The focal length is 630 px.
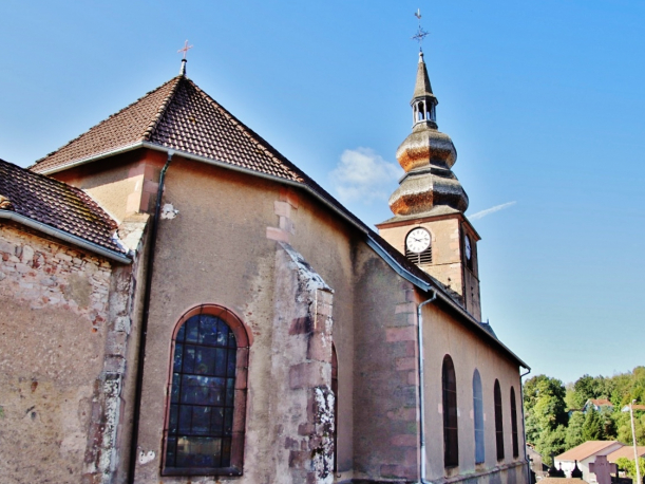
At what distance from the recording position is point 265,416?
9.80 m

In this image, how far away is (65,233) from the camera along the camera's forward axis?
26.7 feet

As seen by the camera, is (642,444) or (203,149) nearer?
(203,149)

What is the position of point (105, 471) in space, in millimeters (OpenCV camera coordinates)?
(-2735, 2889, 7908)

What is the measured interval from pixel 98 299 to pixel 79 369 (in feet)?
3.14

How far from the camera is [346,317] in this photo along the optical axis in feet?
42.5

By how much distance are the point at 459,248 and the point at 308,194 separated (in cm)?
1265

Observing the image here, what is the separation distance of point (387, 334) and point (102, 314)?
616 cm

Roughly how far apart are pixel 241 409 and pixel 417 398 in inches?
157

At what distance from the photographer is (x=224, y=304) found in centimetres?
995

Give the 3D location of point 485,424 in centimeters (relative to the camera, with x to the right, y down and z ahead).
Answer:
(462, 517, 1785)

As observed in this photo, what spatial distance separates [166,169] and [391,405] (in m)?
6.22

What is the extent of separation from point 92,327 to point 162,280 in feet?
4.52

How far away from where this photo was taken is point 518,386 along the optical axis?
24484mm

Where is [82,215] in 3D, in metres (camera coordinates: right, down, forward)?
(-3.52, -0.40, 9.25)

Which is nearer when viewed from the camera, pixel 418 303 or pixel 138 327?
pixel 138 327

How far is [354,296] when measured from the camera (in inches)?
530

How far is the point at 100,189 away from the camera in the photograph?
1048cm

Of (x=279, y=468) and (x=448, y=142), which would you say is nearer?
(x=279, y=468)

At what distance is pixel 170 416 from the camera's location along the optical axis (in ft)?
29.7

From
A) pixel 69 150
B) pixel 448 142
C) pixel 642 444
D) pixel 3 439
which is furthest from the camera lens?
pixel 642 444

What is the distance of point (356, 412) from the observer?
494 inches

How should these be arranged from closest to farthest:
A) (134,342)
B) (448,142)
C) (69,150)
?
(134,342), (69,150), (448,142)
